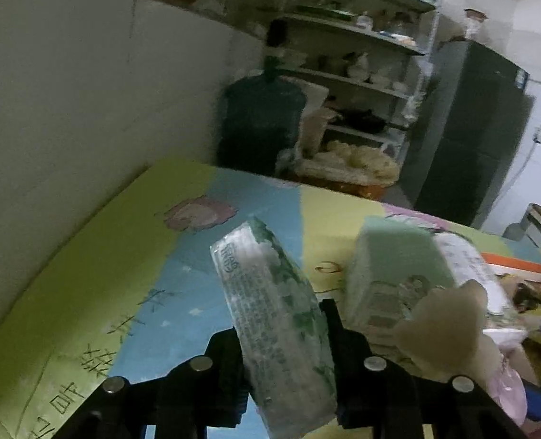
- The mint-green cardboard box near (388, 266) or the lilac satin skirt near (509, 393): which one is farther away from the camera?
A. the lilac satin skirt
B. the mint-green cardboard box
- B.
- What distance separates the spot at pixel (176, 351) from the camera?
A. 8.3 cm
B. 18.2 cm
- B.
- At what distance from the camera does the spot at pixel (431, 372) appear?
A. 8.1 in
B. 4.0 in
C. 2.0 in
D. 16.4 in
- B.
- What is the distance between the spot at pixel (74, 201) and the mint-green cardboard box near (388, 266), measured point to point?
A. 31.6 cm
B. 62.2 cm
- A.
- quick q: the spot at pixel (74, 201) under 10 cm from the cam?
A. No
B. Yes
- A.
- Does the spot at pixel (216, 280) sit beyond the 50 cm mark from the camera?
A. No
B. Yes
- A.
